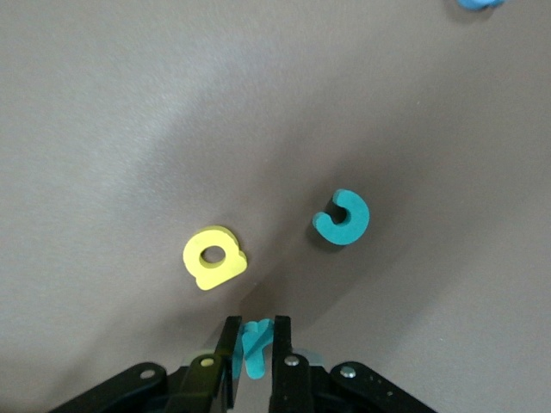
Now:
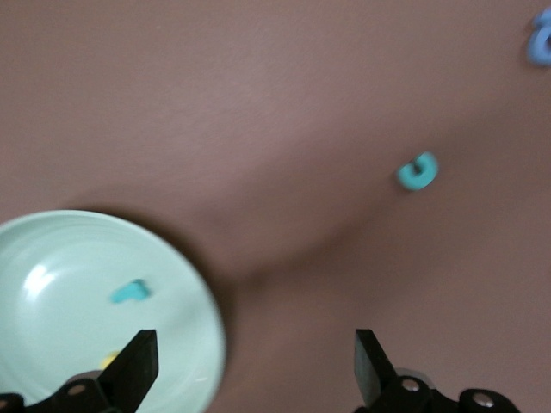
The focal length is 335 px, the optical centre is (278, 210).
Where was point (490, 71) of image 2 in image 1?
[407, 40]
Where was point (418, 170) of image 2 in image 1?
[343, 216]
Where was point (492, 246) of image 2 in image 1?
[479, 286]
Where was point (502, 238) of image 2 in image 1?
[490, 271]
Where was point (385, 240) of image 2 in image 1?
[326, 324]
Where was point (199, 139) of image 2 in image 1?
out of view
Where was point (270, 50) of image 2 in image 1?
[51, 96]
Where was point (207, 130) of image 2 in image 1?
out of view
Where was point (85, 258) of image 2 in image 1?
out of view
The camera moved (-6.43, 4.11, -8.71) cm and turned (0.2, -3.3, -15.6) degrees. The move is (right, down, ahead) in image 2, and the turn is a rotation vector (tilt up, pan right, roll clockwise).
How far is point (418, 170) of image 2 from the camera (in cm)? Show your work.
In image 1: (343, 216)
Lens distortion: small
Without the rotation = (343, 216) rotated by (-0.2, 3.3, 15.6) degrees = (359, 237)
Parallax in y = 237 − 170 = 67 px
Pixels from centre = 237 − 210 = 27 px
Depth = (focal length × move down − pixels from centre × move ahead) ÷ parallax = (335 × 4.11 − 27 × (-8.71)) ÷ 67 = (1376.85 − (-235.17)) ÷ 67 = 1612.02 ÷ 67 = 24.1 cm
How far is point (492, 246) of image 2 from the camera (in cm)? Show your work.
In image 1: (479, 286)
Lens distortion: small
Without the rotation = (479, 286) rotated by (-0.2, 3.3, 15.6) degrees = (477, 346)
Parallax in y = 346 − 246 = 100 px
Pixels from centre = 346 − 210 = 136 px
Depth = (focal length × move down − pixels from centre × move ahead) ÷ parallax = (335 × 4.11 − 136 × (-8.71)) ÷ 100 = (1376.85 − (-1184.56)) ÷ 100 = 2561.41 ÷ 100 = 25.6 cm
